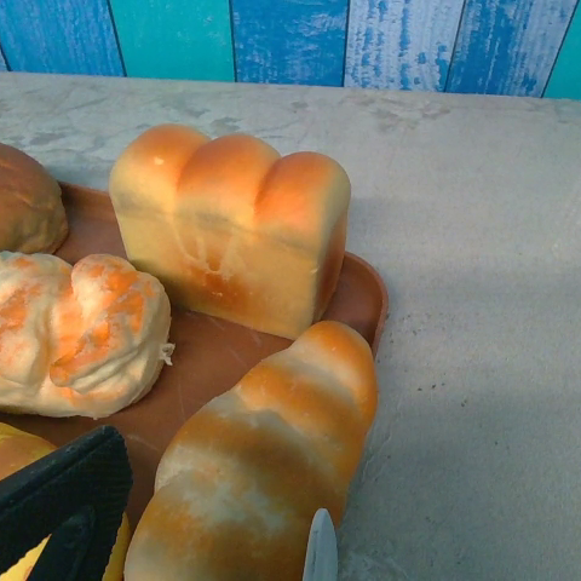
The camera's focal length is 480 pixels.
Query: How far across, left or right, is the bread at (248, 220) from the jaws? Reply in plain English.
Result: The arm's lateral step to align the jaws with the bread at (248, 220) is 4.1 cm left.
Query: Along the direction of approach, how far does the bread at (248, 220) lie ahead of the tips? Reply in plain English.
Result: Counting only the direction the gripper points, the bread at (248, 220) is ahead of the jaw tips by 9.9 cm.
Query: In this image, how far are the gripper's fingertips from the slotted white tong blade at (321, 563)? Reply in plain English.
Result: The gap between the jaw tips and the slotted white tong blade at (321, 563) is about 4.7 cm.
